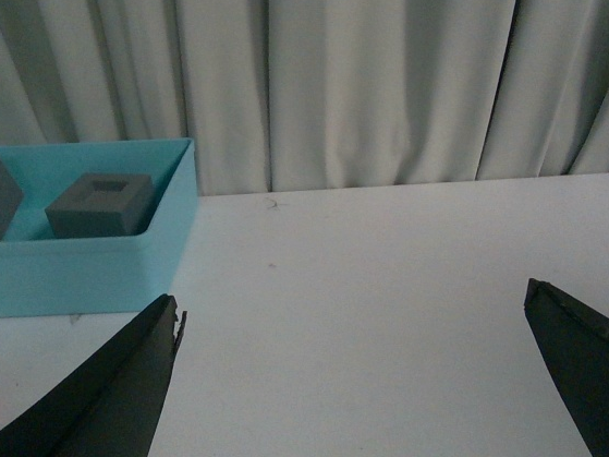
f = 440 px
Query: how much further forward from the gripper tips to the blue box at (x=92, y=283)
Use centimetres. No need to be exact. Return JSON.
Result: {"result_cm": 26}
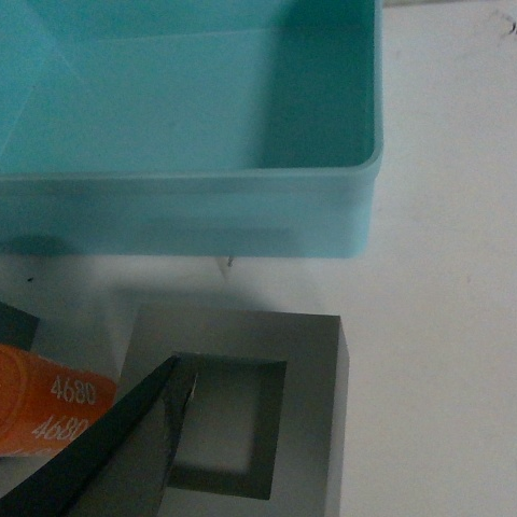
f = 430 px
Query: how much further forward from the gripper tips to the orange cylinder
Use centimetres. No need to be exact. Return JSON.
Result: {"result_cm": 5}
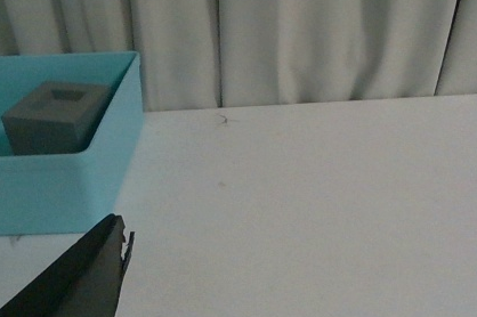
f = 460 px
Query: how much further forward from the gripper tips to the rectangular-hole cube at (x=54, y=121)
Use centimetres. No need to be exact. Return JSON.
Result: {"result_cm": 35}
